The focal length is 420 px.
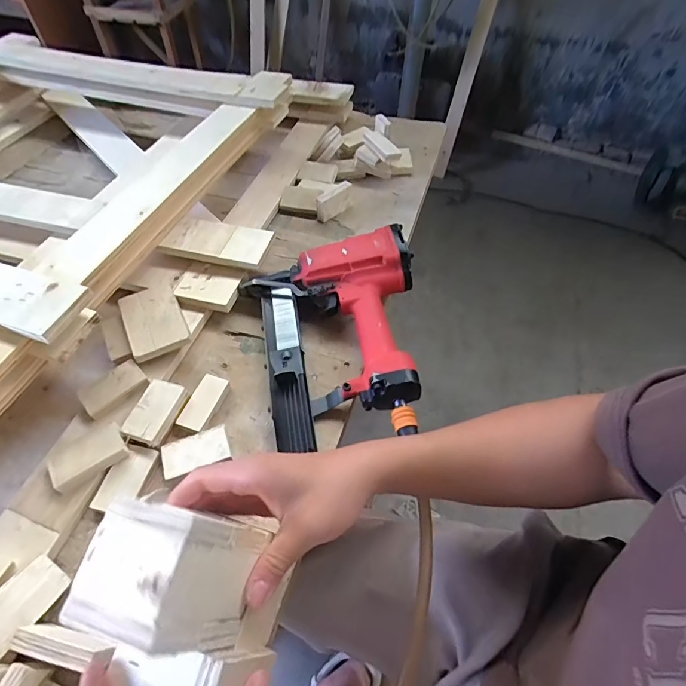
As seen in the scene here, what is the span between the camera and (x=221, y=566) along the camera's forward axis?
27.4 cm

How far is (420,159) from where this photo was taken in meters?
0.852

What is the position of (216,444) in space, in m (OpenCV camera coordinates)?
(-0.141, 0.113, 0.464)

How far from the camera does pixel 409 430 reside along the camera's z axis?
440 millimetres

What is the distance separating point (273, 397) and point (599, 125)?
72.42 inches

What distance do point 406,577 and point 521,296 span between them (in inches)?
47.72

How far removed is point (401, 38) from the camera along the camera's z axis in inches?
88.69

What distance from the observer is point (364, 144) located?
0.798m

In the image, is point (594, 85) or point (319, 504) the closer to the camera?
point (319, 504)

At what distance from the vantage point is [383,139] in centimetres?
82.1

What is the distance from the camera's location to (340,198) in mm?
752

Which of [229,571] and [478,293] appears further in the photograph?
[478,293]

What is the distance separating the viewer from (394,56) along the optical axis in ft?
7.379

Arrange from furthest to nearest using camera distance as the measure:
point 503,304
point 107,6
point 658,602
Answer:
point 107,6
point 503,304
point 658,602

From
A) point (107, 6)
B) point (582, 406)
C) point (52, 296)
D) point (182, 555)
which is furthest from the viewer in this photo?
point (107, 6)

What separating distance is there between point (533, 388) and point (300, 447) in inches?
40.15

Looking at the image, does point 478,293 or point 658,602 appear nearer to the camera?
point 658,602

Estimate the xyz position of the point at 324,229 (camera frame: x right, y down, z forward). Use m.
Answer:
(-0.032, -0.197, 0.725)

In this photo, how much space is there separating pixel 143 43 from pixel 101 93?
173.0 cm

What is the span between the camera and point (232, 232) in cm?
62.7

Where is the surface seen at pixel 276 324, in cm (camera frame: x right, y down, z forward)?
(-8.7, -2.4, 54.9)

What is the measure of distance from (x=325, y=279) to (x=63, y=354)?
322 millimetres

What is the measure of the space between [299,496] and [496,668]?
0.845 ft
